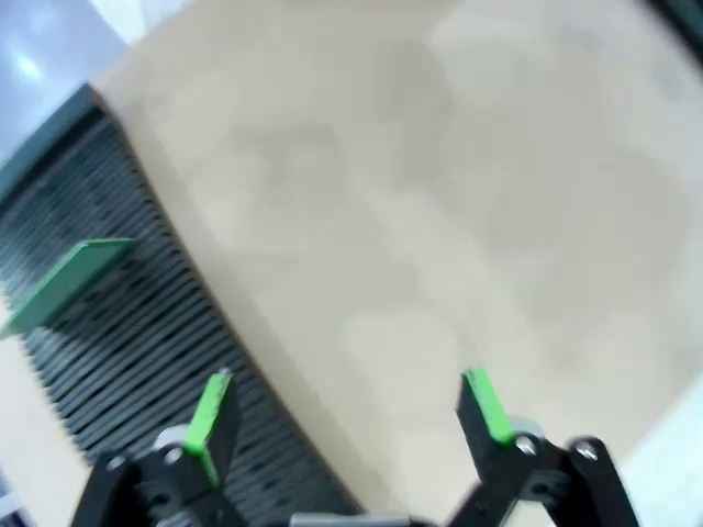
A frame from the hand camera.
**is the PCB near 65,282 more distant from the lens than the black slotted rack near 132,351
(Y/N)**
N

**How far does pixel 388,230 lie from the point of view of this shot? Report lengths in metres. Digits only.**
0.285

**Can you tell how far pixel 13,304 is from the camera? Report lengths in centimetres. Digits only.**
26.2

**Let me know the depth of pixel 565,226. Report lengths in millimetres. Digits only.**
284

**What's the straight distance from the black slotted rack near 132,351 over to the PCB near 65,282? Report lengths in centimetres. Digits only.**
7.1

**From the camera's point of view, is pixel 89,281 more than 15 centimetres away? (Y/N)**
Y

